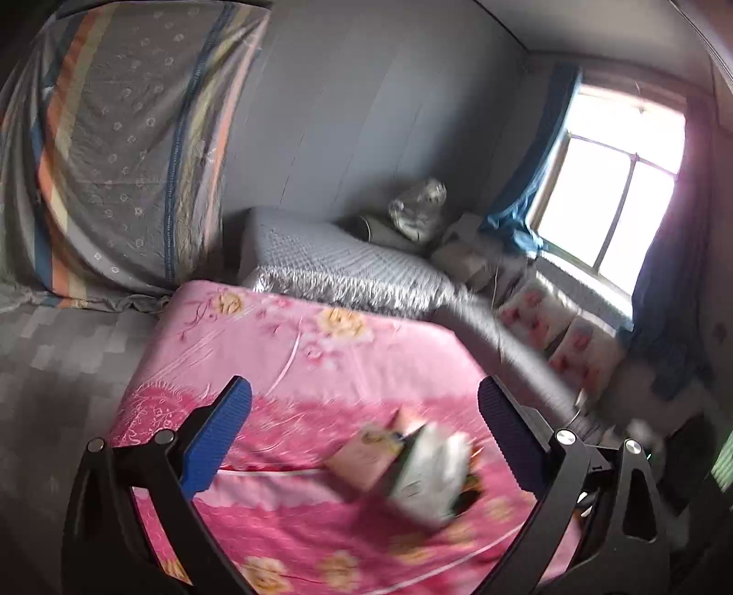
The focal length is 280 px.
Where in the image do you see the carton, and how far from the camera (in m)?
[367, 454], 0.331 m

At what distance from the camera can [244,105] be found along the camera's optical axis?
1338mm

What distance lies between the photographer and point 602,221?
5.154ft

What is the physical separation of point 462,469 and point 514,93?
3176 millimetres

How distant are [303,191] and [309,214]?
181 millimetres

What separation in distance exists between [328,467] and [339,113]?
6.512ft

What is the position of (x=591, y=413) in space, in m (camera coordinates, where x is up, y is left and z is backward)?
(-0.519, -1.001, -0.877)

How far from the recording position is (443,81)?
1.743 meters

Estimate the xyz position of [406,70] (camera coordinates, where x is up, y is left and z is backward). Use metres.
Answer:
(1.710, -0.290, -1.593)

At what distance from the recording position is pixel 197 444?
6.5 cm

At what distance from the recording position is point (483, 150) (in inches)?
88.43

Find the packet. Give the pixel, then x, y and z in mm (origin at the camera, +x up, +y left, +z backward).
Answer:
(429, 475), at (-228, -80, -301)

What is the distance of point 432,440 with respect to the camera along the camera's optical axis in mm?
359

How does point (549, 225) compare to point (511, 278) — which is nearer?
point (511, 278)

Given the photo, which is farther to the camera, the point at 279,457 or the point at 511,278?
the point at 511,278

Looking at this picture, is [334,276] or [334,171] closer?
[334,276]

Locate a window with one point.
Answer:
(609, 197)

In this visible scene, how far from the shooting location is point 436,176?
220.9 centimetres

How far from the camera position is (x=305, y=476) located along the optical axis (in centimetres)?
29.3

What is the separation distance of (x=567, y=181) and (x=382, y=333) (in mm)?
2337
